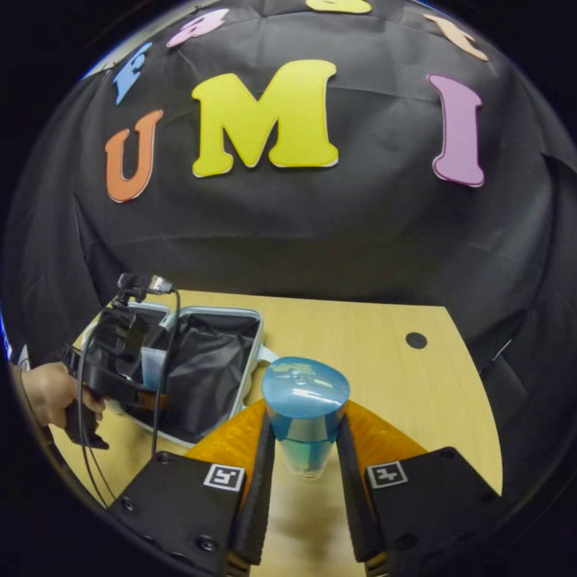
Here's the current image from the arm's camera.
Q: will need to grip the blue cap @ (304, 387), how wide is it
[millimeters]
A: 34 millimeters.
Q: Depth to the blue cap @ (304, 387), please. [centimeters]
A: 10.7 centimeters.
